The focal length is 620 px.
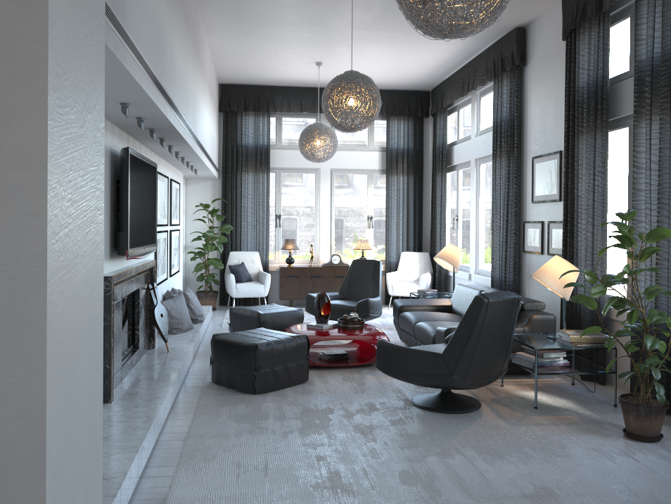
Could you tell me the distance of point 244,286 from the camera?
8630mm

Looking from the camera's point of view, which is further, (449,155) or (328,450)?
(449,155)

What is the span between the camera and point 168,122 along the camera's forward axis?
3968mm

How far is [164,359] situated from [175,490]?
7.13 feet

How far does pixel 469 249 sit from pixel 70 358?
7.76m

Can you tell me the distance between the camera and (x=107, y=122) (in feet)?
12.7

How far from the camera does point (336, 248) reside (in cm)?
961

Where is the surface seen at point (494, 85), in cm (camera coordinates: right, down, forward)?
(180, -189, 701)

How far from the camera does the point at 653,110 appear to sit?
4.24 m

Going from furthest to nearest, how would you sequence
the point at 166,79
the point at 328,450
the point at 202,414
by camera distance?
1. the point at 202,414
2. the point at 166,79
3. the point at 328,450

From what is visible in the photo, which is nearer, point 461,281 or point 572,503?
point 572,503

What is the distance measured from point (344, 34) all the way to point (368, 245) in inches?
134

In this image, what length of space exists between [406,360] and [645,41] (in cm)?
278

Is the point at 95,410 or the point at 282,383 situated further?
the point at 282,383

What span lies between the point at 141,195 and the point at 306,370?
71.8 inches

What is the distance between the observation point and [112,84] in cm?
287

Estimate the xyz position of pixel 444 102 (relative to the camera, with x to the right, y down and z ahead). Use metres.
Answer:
(1.52, -2.09, 8.65)

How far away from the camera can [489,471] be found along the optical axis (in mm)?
3180

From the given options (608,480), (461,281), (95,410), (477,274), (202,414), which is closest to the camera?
(95,410)

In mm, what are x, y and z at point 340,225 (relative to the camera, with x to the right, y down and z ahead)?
(70, -408, 9600)

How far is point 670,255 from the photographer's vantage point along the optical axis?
13.5ft

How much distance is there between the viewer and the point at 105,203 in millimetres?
3883

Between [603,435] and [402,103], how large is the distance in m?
6.62
